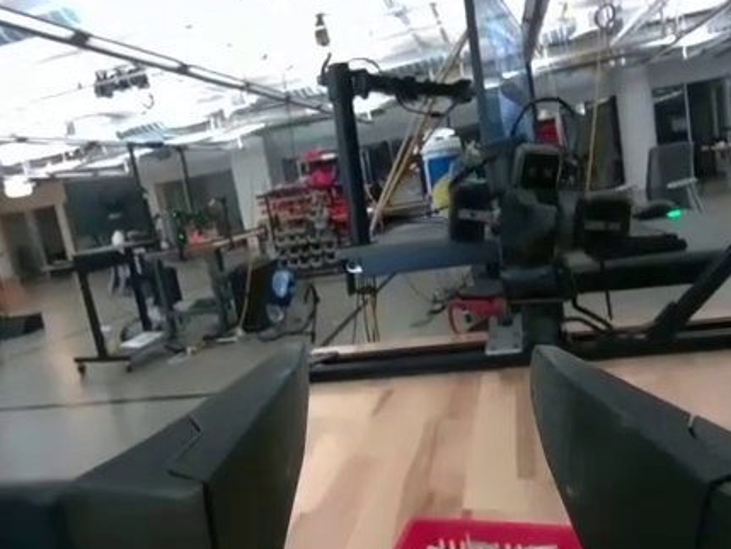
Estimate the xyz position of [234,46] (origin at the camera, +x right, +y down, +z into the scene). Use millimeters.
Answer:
(-1066, -1850, 4477)

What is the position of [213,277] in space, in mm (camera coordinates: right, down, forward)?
(-1149, 19, 4200)

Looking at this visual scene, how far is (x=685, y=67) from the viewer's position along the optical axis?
4.37 m

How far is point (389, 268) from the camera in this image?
116.4cm

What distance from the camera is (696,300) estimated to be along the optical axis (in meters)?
0.71

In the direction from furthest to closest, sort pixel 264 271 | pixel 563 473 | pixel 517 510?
pixel 264 271, pixel 517 510, pixel 563 473

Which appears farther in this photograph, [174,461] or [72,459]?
[72,459]

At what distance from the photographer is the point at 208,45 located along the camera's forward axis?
4422mm

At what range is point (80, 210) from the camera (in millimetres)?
4390

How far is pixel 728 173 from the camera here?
14.305 ft

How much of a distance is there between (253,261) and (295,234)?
0.41 m

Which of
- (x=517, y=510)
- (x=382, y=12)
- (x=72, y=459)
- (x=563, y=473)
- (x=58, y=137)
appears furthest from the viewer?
(x=58, y=137)

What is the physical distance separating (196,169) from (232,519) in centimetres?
489.9

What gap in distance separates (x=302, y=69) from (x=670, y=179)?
3.08 metres

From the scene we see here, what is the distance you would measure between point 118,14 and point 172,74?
651 mm

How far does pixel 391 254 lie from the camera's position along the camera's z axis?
1.16 m

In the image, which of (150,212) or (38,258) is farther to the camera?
(38,258)

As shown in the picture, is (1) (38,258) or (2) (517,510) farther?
(1) (38,258)

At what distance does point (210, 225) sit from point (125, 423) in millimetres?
2191

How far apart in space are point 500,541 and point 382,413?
0.35 metres

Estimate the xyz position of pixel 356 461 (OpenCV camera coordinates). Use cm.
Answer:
(-0.9, 19.7, 58.3)

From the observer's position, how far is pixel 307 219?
13.188ft

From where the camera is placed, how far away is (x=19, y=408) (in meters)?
3.29
